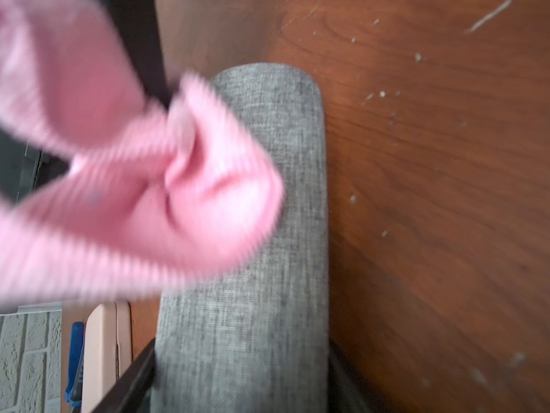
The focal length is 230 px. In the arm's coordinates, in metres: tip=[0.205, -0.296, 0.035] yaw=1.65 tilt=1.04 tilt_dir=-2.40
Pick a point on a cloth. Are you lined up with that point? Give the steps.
Cloth: at (242, 345)
Going straight down, the gripper lands at: (243, 338)
Error right in the picture: about 0.015 m
Error up in the picture: about 0.003 m
Picture right, in the arm's axes = (cos(yaw), sin(yaw)) = (cos(1.65), sin(1.65)) = (-0.079, 0.997)
Picture up, in the arm's axes = (-sin(yaw), cos(yaw)) = (-0.997, -0.079)
Move = error right * picture right + error up * picture up = 0.015 * (-0.079, 0.997) + 0.003 * (-0.997, -0.079) = (-0.004, 0.015) m
Goal = tip + move = (0.205, -0.296) + (-0.004, 0.015) = (0.201, -0.281) m
Distance to move = sqrt((-0.004)^2 + 0.015^2) = 0.016 m
Lined up (within 0.02 m)? 0.016 < 0.02, so yes
